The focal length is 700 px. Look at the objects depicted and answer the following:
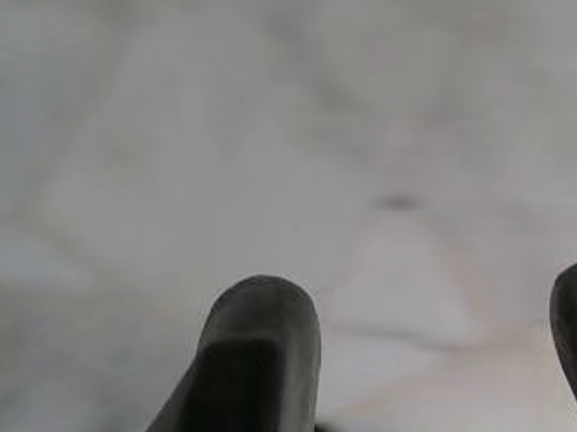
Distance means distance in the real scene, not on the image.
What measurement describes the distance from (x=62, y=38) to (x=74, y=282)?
286 mm

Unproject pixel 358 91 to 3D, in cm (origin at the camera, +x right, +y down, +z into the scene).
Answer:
(7.7, -13.5, 77.5)

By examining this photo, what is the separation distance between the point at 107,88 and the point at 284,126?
21.3cm

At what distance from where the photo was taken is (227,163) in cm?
78.5

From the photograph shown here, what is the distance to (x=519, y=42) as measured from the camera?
0.766 meters

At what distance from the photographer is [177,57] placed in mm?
822

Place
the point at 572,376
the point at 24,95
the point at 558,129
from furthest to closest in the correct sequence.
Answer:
the point at 24,95 > the point at 558,129 > the point at 572,376

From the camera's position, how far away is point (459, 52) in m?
0.770

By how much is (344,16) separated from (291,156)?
17.2 centimetres

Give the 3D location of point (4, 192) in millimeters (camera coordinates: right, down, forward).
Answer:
(-324, -24, 841)

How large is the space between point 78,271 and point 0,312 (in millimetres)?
100

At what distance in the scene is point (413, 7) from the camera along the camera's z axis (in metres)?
0.788

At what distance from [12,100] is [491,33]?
21.84 inches

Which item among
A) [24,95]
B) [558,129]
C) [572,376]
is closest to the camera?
[572,376]

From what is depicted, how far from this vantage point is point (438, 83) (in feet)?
2.510

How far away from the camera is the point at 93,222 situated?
2.652ft

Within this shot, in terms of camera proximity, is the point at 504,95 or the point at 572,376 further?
the point at 504,95

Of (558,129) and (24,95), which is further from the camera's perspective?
(24,95)

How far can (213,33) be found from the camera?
0.818 meters

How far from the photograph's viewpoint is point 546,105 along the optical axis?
746 mm

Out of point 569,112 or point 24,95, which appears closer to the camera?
point 569,112

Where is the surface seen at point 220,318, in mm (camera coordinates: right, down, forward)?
(-9, 14, 93)

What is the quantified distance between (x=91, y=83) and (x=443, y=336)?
1.628 feet
